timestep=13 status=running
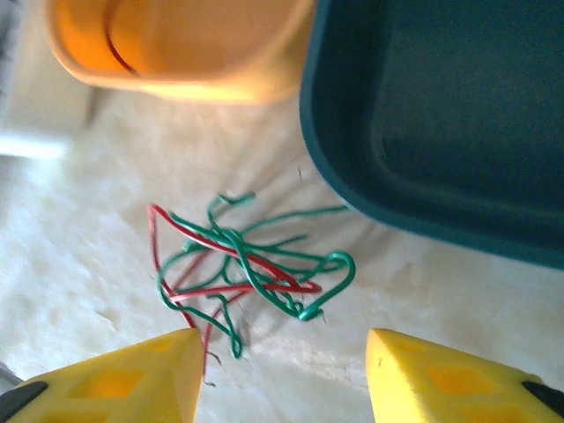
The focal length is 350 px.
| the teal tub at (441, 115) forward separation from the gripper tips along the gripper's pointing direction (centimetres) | 10.7 |
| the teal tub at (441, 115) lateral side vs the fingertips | right |
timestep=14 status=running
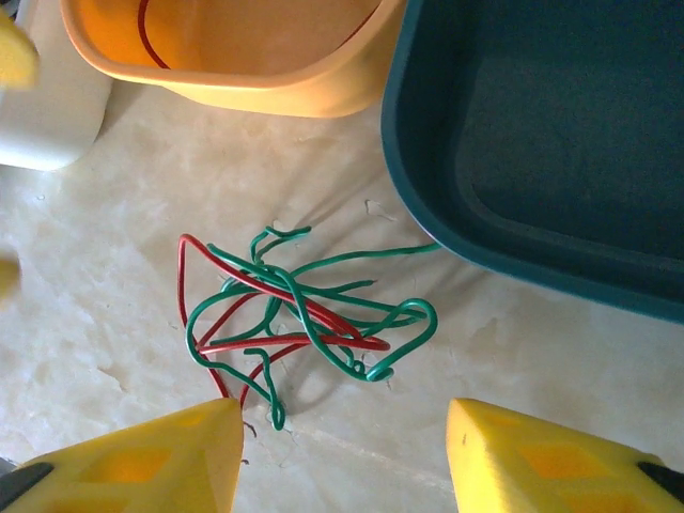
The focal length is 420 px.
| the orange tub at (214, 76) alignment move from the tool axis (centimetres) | left 4.8, up 6.7 |
